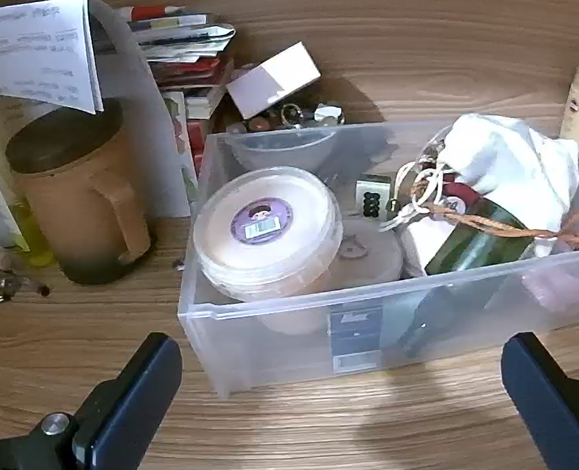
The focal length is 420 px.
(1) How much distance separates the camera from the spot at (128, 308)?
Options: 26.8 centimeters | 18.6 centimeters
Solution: 26.8 centimeters
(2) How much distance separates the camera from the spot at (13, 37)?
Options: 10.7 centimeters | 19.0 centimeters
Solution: 19.0 centimeters
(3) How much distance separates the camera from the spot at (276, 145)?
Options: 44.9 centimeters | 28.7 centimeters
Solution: 28.7 centimeters
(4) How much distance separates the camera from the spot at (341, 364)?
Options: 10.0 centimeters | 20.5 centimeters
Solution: 20.5 centimeters
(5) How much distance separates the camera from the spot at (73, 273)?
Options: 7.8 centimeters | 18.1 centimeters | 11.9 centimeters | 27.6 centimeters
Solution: 27.6 centimeters
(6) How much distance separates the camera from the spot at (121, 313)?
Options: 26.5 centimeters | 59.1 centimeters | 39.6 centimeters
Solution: 26.5 centimeters
